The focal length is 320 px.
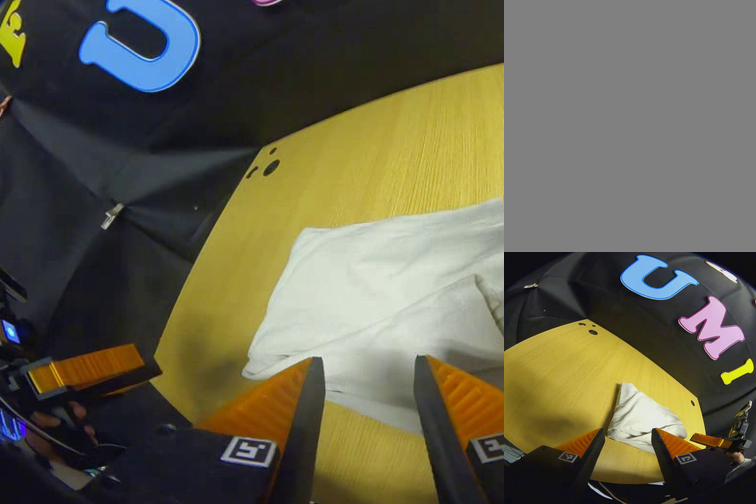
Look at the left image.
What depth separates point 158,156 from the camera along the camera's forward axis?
0.983m

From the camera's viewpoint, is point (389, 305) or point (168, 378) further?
point (168, 378)

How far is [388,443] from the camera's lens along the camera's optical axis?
209 millimetres

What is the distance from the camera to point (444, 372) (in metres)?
0.112

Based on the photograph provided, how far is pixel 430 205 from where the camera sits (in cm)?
33.3

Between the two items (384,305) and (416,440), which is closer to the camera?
(416,440)

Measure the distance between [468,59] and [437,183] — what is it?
33.5 cm

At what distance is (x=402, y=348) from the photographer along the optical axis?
216 millimetres

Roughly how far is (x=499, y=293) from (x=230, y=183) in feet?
3.167

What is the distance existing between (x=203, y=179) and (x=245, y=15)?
2.178 feet

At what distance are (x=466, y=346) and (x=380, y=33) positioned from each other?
0.578 metres

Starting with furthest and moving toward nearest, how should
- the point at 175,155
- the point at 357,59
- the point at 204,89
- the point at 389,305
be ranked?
the point at 175,155 → the point at 204,89 → the point at 357,59 → the point at 389,305

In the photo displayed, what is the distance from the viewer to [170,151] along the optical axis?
0.957 meters

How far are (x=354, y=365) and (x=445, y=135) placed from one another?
15.65 inches

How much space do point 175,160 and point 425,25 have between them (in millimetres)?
854

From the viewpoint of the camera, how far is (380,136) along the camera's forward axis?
1.663ft

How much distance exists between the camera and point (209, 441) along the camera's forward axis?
0.081 metres

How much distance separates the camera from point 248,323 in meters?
0.503

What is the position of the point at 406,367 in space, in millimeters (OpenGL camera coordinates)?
(112, -106, -204)

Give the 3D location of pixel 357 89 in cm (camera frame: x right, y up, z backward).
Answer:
(20.0, 39.5, -55.0)

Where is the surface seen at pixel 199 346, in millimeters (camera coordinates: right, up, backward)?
(-116, -209, -587)

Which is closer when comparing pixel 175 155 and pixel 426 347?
pixel 426 347

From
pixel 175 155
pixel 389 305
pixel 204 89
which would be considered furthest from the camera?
pixel 175 155
